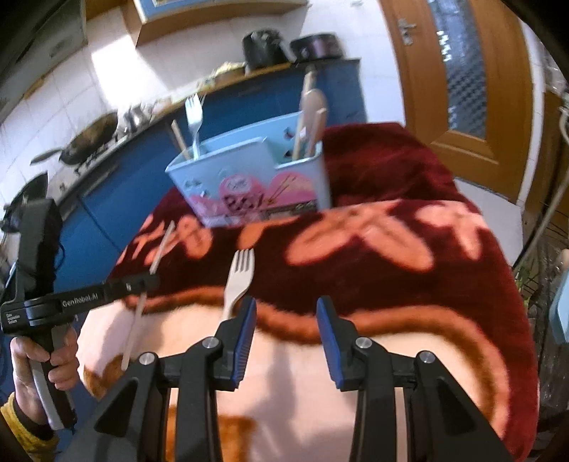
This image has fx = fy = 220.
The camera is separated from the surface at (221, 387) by 66 millimetres.
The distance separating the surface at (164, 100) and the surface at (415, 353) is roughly 1087 millimetres.
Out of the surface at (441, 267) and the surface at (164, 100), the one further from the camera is the surface at (164, 100).
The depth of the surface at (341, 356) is 73 millimetres.
